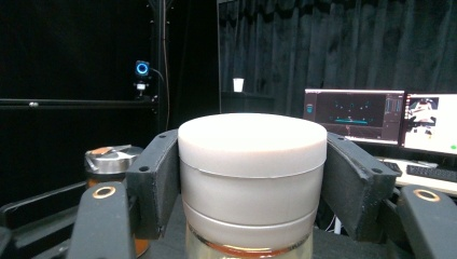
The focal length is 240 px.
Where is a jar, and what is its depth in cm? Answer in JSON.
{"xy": [251, 178], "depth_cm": 6.7}
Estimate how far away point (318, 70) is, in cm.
170.4
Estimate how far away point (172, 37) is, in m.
1.37
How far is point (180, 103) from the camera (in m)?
1.42
